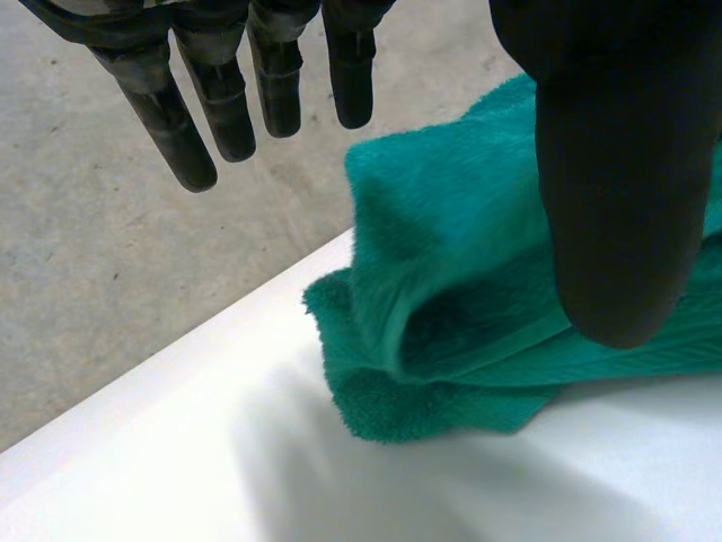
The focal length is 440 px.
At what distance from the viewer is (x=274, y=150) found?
56.8cm

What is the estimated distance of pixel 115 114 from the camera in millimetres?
485

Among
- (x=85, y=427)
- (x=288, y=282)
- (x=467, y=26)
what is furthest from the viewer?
(x=467, y=26)

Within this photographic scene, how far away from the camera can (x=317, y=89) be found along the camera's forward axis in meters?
0.586

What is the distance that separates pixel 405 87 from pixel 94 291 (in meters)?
0.491

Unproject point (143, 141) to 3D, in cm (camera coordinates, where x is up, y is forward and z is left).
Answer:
(15.1, 50.0, 24.8)

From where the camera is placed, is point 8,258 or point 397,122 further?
point 397,122

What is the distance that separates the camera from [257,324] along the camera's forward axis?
0.440 metres

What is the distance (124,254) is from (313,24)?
37.5 centimetres

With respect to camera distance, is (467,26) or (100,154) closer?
(100,154)

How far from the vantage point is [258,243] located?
0.570m

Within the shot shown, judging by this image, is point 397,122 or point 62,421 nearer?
point 62,421

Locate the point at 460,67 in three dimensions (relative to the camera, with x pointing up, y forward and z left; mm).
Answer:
(323, 686, -154)

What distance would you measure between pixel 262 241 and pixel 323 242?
0.277ft

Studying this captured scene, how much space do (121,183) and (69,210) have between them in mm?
60

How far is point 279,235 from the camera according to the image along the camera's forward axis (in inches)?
22.90

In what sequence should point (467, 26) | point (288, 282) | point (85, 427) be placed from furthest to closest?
1. point (467, 26)
2. point (288, 282)
3. point (85, 427)

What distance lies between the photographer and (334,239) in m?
0.609

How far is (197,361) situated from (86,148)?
0.875 feet

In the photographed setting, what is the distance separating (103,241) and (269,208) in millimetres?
194

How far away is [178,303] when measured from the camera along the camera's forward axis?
534mm

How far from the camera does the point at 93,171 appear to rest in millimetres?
480

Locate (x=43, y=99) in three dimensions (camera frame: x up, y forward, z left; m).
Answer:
(0.181, 0.454, 0.330)
